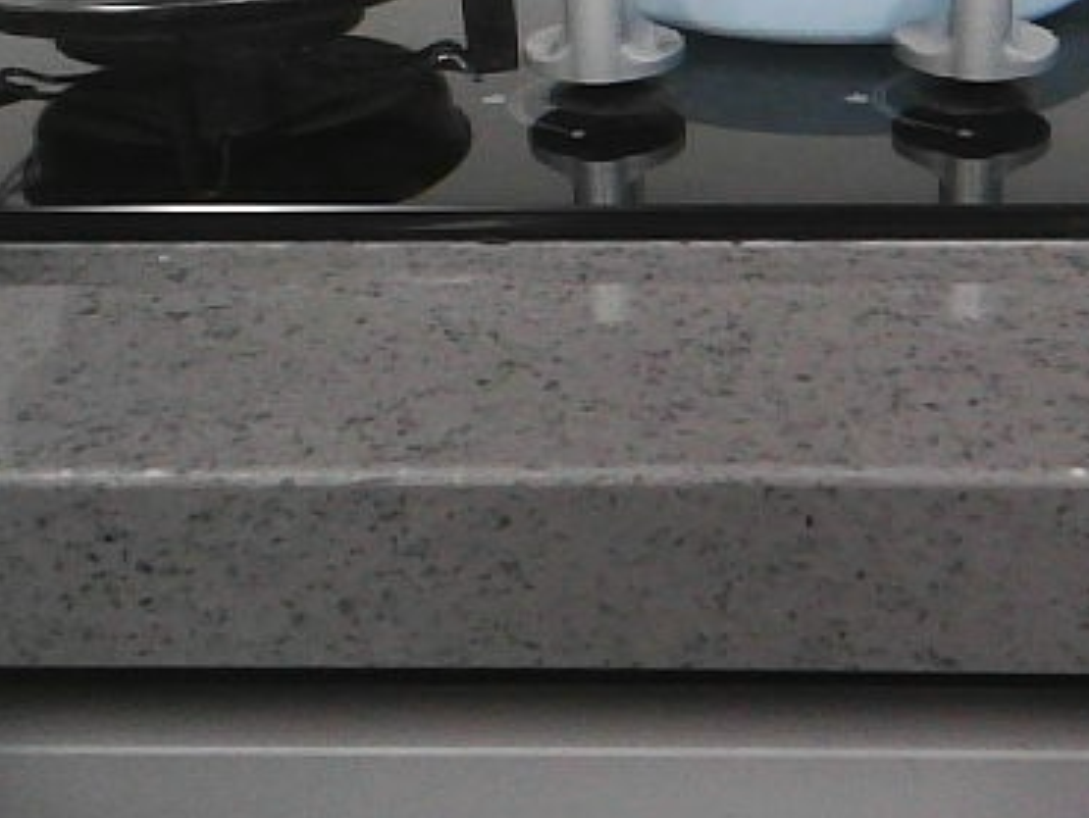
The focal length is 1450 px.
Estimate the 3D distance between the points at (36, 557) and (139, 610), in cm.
1.9
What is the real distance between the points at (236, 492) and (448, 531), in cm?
3.5
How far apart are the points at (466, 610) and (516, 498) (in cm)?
2.4
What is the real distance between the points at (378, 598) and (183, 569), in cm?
3.3
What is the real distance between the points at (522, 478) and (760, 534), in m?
0.04
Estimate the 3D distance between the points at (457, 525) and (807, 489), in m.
0.06
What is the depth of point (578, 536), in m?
0.24
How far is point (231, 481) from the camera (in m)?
0.24
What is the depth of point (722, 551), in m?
0.24
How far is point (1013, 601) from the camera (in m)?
0.24
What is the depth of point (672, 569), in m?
0.24
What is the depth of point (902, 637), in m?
0.24
